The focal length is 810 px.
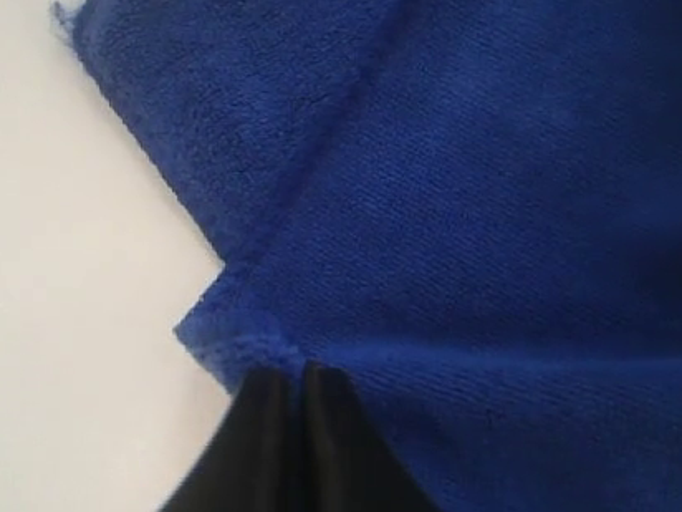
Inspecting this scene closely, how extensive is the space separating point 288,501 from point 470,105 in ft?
0.352

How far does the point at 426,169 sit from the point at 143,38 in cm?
7.4

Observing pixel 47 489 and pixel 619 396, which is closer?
pixel 619 396

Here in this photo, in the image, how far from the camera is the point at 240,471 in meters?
0.088

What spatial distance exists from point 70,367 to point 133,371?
17 millimetres

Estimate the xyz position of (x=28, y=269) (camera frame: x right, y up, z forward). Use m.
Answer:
(-0.078, -0.003, 0.199)

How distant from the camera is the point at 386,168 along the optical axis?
17.9 centimetres

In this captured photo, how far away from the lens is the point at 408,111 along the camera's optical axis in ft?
0.592

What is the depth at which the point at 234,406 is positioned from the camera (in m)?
0.103

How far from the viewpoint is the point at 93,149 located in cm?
19.7

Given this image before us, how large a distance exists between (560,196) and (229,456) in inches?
4.33

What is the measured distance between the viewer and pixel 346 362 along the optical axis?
17.4cm

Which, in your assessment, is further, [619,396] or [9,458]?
[9,458]

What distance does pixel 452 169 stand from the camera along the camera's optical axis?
17.8 centimetres

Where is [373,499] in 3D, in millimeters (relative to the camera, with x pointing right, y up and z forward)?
(3, -24, 83)

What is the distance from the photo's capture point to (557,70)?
0.179 m

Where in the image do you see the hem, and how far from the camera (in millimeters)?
(237,332), 180 millimeters
